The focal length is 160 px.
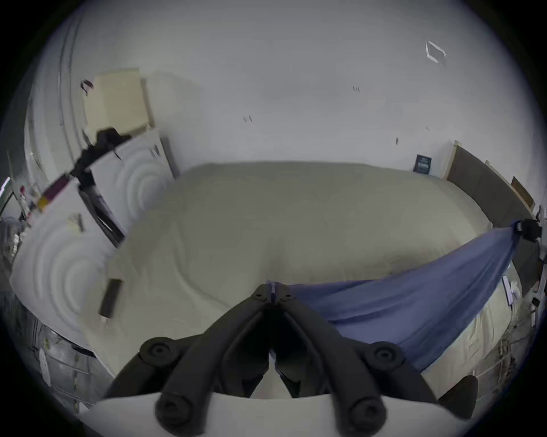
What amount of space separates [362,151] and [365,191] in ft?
1.426

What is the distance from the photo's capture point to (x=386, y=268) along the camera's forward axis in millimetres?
361

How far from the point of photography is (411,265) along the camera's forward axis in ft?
1.153

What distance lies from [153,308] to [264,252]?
35.3cm

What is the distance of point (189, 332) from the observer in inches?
10.85

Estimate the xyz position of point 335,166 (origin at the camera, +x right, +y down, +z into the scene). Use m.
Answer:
(0.369, -0.316, 0.892)

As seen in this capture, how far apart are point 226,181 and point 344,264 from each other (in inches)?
26.08

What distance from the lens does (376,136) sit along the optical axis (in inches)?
32.16

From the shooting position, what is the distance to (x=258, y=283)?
37.4cm

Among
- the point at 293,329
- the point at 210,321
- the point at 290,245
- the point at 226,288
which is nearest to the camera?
the point at 293,329

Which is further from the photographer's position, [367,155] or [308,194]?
[367,155]

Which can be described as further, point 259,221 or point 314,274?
point 259,221

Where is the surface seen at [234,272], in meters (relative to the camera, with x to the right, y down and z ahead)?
(-0.104, 0.140, 0.398)

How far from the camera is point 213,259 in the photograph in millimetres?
430

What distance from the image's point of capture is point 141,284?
1.167 ft

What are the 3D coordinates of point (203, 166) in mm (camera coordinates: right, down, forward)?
(-485, -368, 1012)

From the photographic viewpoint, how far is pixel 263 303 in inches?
3.34

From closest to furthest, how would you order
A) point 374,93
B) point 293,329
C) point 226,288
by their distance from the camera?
point 293,329 < point 226,288 < point 374,93

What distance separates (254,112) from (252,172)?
0.386 metres

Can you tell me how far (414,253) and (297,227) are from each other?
402mm

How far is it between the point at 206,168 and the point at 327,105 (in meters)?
0.849

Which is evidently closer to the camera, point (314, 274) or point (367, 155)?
point (314, 274)

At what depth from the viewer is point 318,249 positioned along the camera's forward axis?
1.430ft
